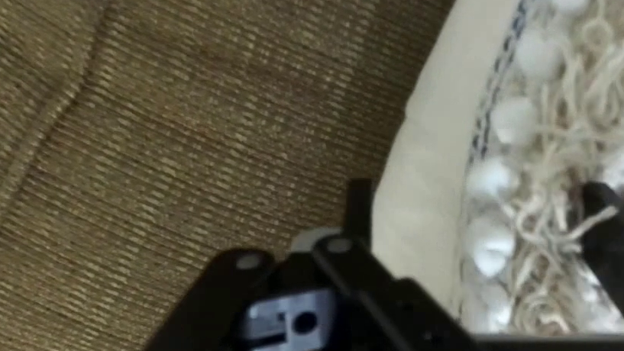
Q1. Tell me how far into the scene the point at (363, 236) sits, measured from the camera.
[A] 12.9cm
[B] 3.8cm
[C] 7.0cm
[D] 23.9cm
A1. [A]

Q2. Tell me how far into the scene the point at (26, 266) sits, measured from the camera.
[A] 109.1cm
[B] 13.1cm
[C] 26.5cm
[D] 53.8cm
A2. [C]

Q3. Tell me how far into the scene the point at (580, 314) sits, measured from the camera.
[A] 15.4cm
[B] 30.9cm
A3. [A]

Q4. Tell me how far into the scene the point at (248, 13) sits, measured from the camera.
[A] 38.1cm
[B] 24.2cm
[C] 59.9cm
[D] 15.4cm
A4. [B]

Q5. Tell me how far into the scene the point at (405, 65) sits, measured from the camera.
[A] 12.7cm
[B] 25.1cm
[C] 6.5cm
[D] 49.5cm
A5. [B]

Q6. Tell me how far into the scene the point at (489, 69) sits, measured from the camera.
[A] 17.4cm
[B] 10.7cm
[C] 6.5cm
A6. [A]

